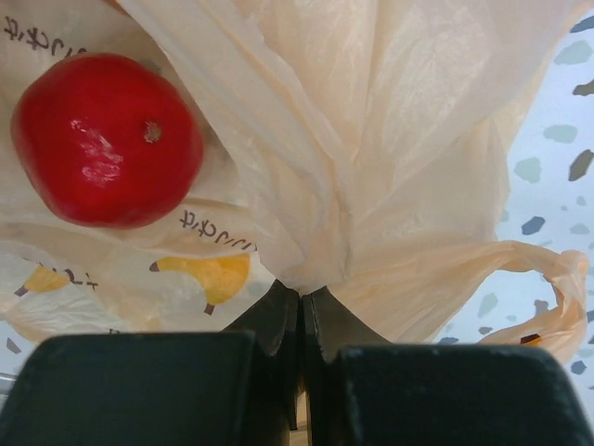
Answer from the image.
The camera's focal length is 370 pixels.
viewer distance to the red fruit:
0.138 meters
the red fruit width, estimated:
0.070 meters
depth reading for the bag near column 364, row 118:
0.155 meters
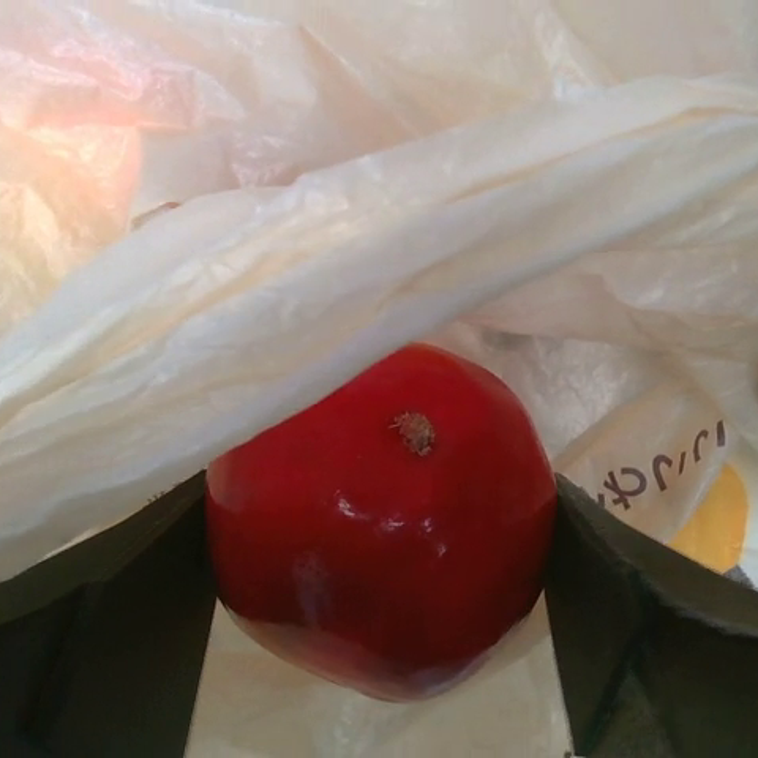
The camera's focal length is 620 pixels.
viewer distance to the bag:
0.090 meters
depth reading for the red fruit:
0.092 meters
